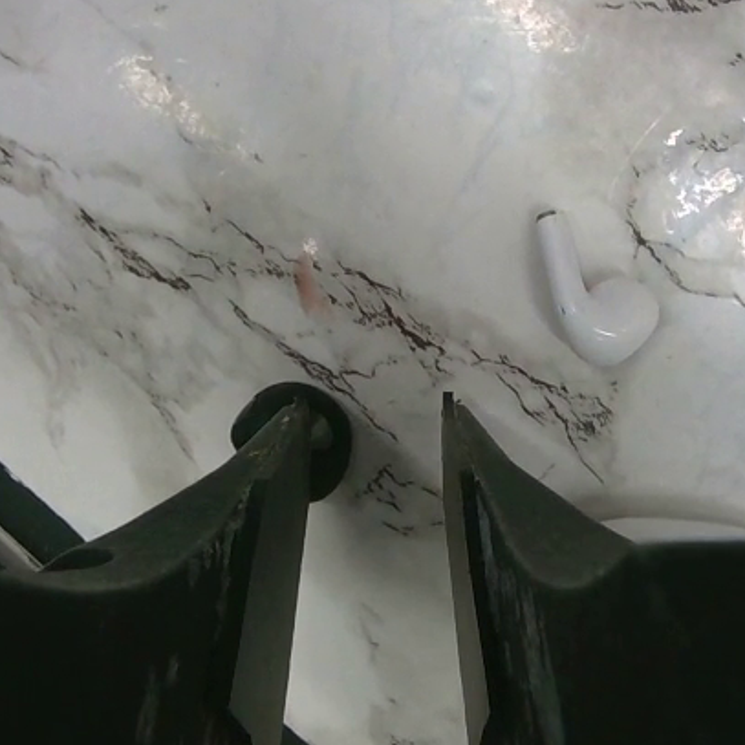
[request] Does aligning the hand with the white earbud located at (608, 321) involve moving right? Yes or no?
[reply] Yes.
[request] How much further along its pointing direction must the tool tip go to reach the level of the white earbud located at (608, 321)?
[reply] About 8 mm.
